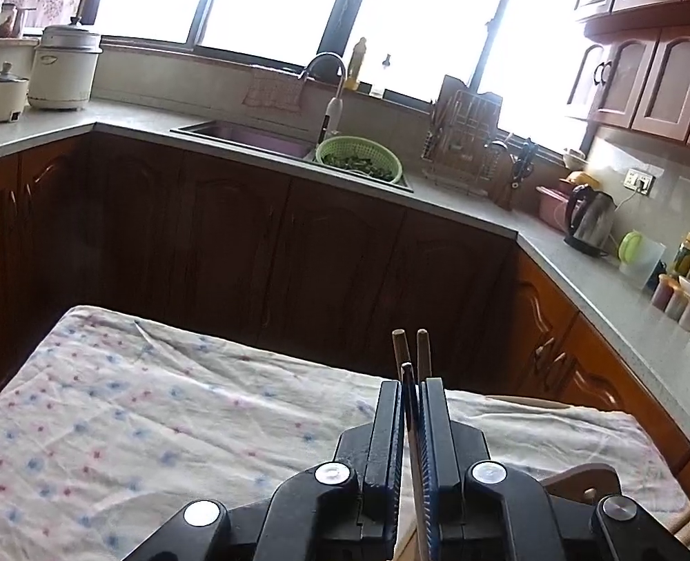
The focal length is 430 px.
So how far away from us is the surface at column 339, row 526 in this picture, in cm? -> 7 centimeters
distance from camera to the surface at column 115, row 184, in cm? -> 124 centimeters
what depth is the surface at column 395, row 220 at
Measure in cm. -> 127 centimeters
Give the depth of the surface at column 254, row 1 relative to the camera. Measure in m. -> 1.66 meters
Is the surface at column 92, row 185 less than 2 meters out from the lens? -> yes
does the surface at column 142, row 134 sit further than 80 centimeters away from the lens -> yes
